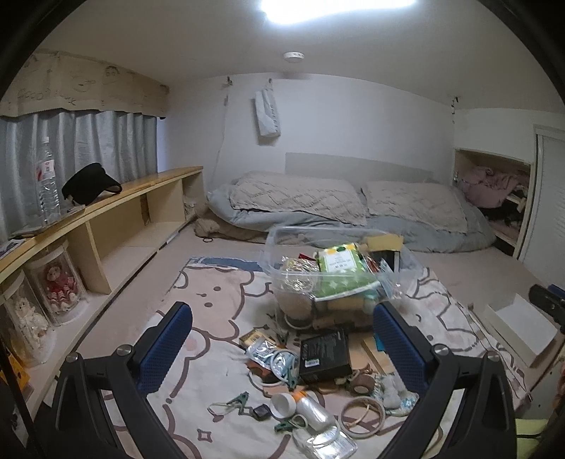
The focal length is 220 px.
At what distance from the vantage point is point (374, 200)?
1095 millimetres

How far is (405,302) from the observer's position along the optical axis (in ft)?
1.99

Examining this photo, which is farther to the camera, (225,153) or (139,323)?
(225,153)

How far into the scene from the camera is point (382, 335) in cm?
9.3

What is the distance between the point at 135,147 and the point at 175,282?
2.886ft

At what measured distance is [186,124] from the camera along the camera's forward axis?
4.020ft

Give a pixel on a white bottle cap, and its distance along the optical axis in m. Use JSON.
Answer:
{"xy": [283, 404], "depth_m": 0.303}

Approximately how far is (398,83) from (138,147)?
1.70 metres

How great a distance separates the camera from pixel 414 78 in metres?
0.84

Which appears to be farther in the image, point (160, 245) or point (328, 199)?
point (328, 199)

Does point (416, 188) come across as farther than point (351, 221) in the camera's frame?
Yes

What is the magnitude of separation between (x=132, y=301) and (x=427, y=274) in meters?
1.04

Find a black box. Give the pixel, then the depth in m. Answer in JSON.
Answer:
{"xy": [323, 357], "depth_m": 0.377}

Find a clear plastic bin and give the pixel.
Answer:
(339,275)

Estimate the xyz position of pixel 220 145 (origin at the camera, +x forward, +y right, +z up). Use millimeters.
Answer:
(1300, -400, 636)

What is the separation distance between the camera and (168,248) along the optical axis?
90.6cm

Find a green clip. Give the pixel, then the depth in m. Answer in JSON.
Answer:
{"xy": [238, 401], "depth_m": 0.323}

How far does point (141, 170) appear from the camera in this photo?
103.9 centimetres

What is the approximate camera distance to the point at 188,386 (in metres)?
0.34

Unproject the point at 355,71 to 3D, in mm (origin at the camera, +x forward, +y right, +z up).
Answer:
(973, 459, 1052)

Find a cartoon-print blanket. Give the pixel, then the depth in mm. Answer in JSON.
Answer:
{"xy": [212, 300], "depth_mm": 613}

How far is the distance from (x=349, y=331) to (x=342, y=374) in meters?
0.17

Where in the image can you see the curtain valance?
(74, 87)
